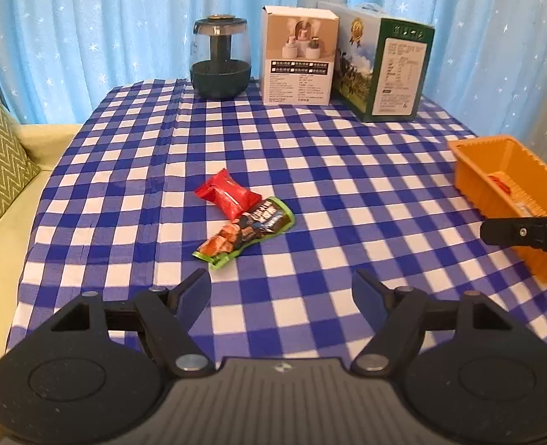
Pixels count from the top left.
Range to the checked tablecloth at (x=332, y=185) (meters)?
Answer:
0.401 m.
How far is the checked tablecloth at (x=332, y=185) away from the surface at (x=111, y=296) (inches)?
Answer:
11.7 in.
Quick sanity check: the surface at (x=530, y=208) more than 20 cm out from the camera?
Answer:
Yes.
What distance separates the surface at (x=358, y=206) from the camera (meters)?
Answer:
0.377 m.
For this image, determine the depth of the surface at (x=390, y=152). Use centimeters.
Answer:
46.7 cm.
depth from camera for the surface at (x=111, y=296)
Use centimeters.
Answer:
26.5 cm.
